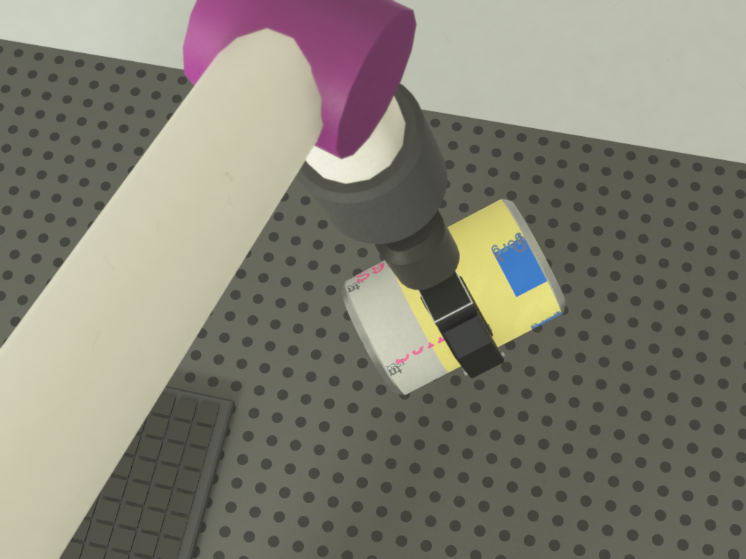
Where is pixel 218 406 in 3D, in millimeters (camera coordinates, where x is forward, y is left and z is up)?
(990, 130, -106)

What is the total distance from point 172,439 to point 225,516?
0.08 meters

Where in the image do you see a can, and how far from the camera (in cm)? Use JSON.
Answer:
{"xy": [492, 279], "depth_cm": 64.0}

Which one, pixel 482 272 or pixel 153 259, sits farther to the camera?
pixel 482 272

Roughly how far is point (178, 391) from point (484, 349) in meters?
0.48

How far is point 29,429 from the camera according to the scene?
0.29 meters

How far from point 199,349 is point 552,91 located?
109.6 cm

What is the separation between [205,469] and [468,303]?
0.48m

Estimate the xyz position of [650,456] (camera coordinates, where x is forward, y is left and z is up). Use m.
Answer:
(0.985, -0.231, -0.147)

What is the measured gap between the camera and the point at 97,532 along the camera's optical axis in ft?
3.11

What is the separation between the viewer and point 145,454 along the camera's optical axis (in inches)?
38.27

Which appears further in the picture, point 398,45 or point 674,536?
point 674,536

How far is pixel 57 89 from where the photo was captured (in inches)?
44.24

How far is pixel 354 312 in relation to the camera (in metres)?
0.65

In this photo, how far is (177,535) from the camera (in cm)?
94.7

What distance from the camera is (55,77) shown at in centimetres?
112.9

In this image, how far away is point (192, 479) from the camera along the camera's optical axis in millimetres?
964

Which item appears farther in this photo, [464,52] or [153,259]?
[464,52]
